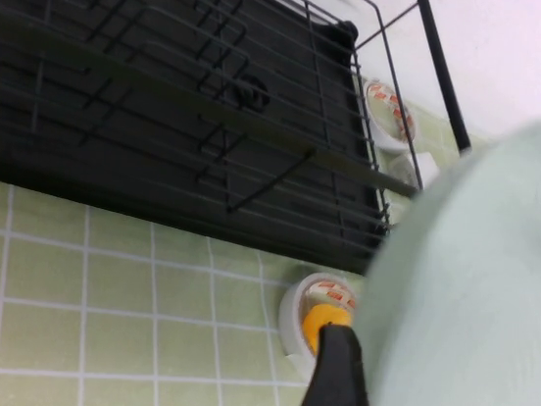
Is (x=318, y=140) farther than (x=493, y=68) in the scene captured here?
No

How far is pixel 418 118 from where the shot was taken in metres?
0.829

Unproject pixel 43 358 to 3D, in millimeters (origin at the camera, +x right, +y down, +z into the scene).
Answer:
(-136, 93, 352)

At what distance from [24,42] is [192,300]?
0.229m

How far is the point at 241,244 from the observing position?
0.504m

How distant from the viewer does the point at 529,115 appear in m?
0.865

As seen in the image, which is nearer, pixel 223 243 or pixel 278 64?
pixel 223 243

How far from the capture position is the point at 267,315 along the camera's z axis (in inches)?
19.20

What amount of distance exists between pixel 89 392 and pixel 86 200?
0.133m

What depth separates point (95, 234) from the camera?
16.41 inches

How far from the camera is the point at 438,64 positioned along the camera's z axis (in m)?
0.588

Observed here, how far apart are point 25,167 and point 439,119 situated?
0.606 m

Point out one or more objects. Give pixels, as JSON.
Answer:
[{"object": "plate", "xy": [484, 302]}]

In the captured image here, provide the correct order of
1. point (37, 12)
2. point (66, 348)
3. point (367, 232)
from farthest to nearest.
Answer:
point (367, 232) > point (37, 12) > point (66, 348)

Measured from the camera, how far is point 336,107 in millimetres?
685

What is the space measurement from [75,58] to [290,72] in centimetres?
38.2

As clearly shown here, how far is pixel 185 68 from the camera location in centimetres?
53.9

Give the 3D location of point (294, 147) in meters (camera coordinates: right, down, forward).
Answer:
(0.016, -0.036, 0.385)
